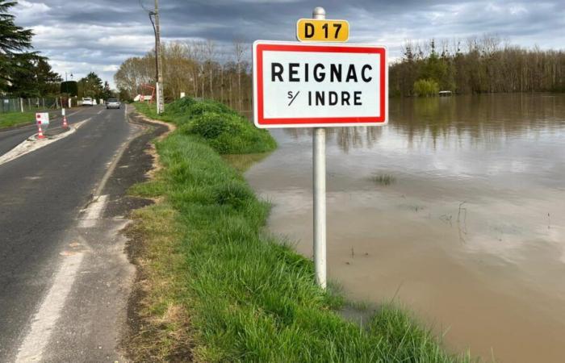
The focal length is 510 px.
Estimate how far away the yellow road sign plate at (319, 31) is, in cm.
357.2
